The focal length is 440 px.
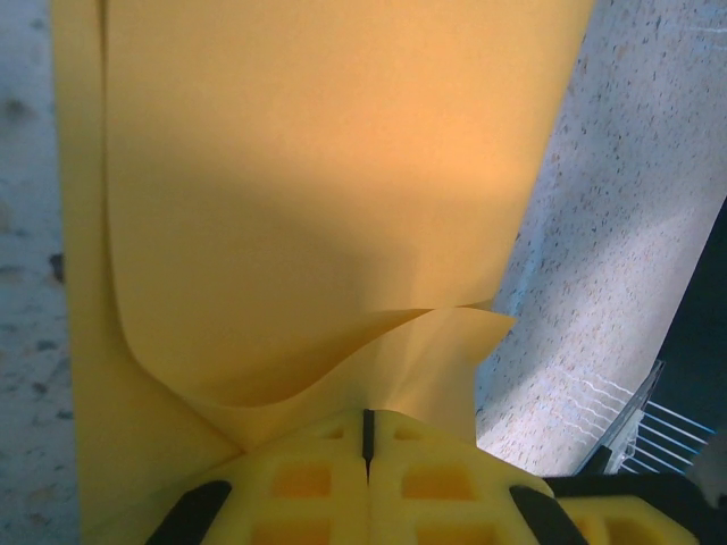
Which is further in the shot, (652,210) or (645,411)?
(645,411)

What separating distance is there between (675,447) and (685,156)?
0.488 meters

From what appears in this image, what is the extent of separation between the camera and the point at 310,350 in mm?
76

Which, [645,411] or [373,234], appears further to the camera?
[645,411]

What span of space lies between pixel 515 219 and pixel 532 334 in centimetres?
6.1

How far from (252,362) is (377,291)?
0.027 metres

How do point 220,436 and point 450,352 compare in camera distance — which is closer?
point 220,436

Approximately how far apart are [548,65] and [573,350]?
0.149 m

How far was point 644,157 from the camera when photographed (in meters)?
0.179

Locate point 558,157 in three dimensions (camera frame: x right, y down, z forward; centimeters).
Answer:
(5.3, -3.1, 12.0)

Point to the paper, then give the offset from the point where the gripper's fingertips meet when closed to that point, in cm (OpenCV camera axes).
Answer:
(318, 170), offset (-0.8, -4.9, -2.9)

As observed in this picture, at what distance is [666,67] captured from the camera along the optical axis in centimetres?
15.9

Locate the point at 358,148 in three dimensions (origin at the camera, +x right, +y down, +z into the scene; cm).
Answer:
(-0.1, -1.9, 6.7)

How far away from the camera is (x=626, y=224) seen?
19.7 cm

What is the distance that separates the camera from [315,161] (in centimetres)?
6.3

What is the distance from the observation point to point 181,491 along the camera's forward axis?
0.066 m

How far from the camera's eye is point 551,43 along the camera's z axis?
0.095 m

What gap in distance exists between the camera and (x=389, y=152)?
0.072 metres
